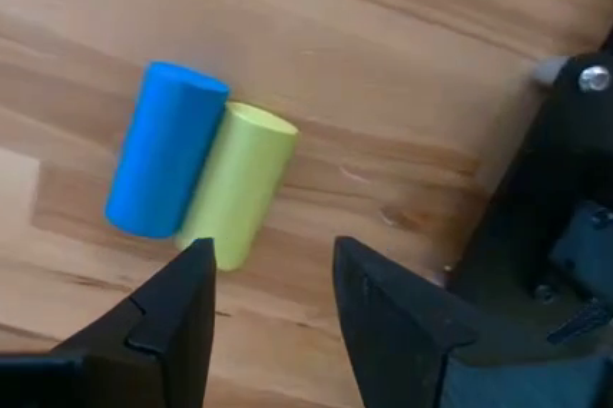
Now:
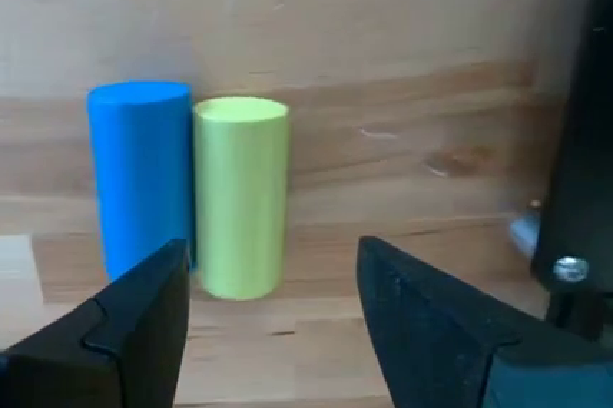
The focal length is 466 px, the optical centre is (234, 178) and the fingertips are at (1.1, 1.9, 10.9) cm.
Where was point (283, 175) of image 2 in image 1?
[275, 182]
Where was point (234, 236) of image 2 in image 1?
[224, 213]
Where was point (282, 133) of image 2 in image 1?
[288, 149]
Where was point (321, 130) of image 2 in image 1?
[312, 157]
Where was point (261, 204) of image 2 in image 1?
[252, 198]
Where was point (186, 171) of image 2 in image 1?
[207, 150]
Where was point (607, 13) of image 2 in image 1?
[541, 141]
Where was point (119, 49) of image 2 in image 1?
[183, 39]
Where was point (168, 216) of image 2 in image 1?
[174, 185]
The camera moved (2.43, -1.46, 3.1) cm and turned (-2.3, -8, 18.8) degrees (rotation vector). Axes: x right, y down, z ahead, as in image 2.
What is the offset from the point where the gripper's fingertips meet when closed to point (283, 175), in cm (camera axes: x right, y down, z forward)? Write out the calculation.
Same point in image 1: (275, 182)
Lens distortion: small
Corrected for the turn = (275, 182) rotated by (2.3, 8, -18.8) degrees = (337, 139)
Shift in x = 337 - 283 = 54 px
Pixels from centre = 337 - 234 = 103 px
Depth = (focal length * move right - pixels from centre * move ahead) / shift = (466 * 2.43 - 103 * 3.1) / 54 = (1132.38 - 319.3) / 54 = 813.08 / 54 = 15.1 cm
Right of the camera = (x - centre x) * depth / focal length = (283 - 234) * 15.1 / 466 = 1.6 cm
Down from the camera = (y - centre y) * depth / focal length = (175 - 178) * 15.1 / 466 = -0.1 cm
Offset = (right, down, depth) - fingertips = (1.6, -0.1, 15.1) - (1.1, 1.9, 10.9) = (0.5, -2.0, 4.2) cm
Would the fingertips close on that exact spot? no
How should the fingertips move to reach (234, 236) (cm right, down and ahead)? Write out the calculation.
Same point in image 1: (224, 213)
Lens distortion: small
Corrected for the turn = (224, 213) rotated by (2.3, 8, -18.8) degrees = (297, 185)
Shift in x = 297 - 234 = 63 px
Pixels from centre = 297 - 234 = 63 px
Depth = (focal length * move right - pixels from centre * move ahead) / shift = (466 * 2.43 - 63 * 3.1) / 63 = (1132.38 - 195.3) / 63 = 937.08 / 63 = 14.9 cm
Right of the camera = (x - centre x) * depth / focal length = (234 - 234) * 14.9 / 466 = 0.0 cm
Down from the camera = (y - centre y) * depth / focal length = (236 - 178) * 14.9 / 466 = 1.9 cm
Offset = (right, down, depth) - fingertips = (0.0, 1.9, 14.9) - (1.1, 1.9, 10.9) = (-1.1, 0.0, 4.0) cm
Would the fingertips close on that exact spot? no
